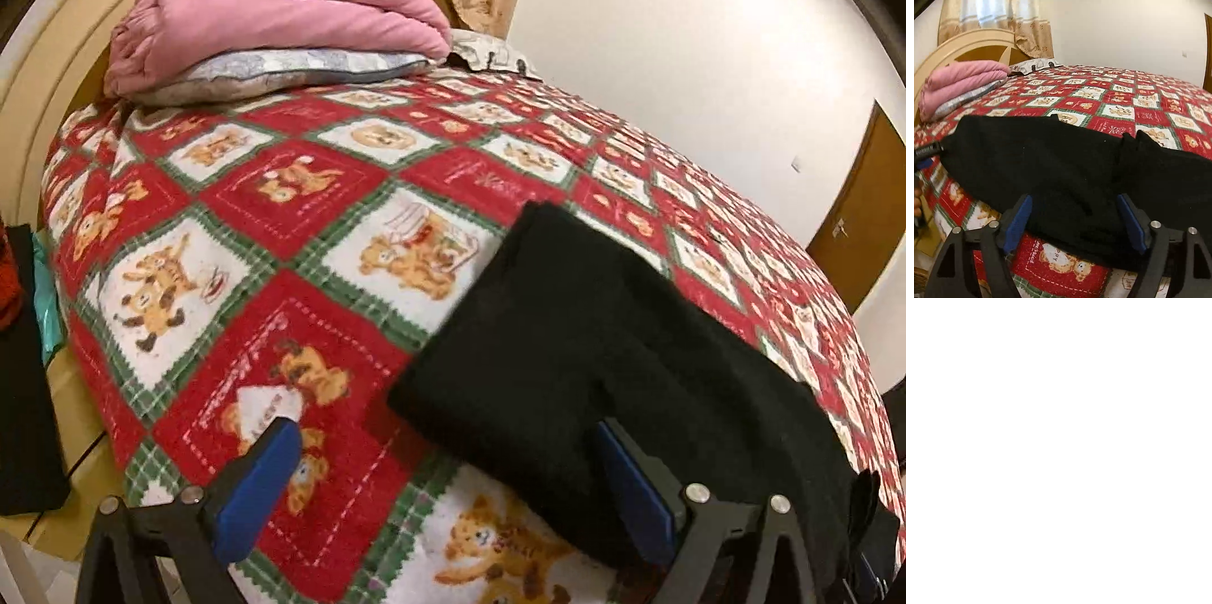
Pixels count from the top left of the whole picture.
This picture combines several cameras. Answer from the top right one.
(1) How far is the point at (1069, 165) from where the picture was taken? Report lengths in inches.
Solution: 6.2
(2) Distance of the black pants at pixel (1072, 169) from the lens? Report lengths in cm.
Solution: 15.2
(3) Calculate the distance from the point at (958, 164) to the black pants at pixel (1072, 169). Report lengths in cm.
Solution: 18.9
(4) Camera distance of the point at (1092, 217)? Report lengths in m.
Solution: 0.110
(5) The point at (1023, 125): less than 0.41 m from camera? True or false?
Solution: True
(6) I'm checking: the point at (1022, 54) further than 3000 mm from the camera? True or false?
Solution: False
